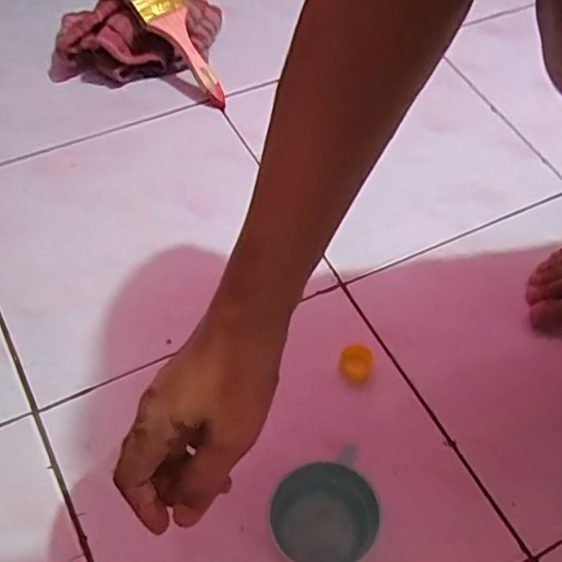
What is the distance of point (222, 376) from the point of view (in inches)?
11.51

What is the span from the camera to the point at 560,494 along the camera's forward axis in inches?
16.64

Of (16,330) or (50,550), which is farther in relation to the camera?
(16,330)

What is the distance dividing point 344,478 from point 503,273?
1.014 feet

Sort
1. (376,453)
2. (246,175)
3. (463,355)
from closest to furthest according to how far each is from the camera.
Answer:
(376,453)
(463,355)
(246,175)

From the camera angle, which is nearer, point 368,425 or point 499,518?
point 499,518

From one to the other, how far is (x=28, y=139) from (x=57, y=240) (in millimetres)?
169

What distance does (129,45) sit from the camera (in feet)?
2.38

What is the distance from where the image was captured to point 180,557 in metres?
0.40

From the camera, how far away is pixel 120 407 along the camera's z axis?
0.48 meters

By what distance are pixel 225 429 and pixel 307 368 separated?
0.21m

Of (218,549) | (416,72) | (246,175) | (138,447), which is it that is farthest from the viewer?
(246,175)

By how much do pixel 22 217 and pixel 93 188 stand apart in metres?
0.08

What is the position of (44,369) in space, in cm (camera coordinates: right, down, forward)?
(-20.7, 8.3, 50.1)

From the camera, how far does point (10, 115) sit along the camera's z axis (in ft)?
2.37

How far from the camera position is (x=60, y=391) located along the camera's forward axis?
0.49m

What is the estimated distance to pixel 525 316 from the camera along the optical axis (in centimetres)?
54.0

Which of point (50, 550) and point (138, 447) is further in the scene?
point (50, 550)

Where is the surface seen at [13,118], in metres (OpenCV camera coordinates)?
(-0.304, -0.173, 0.720)

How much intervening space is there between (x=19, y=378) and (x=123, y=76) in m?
0.40

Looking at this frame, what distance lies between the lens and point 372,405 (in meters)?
0.48

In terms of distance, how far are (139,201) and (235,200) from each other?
0.327 feet

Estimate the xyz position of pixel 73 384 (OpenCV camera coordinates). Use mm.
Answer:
(-181, 95, 493)
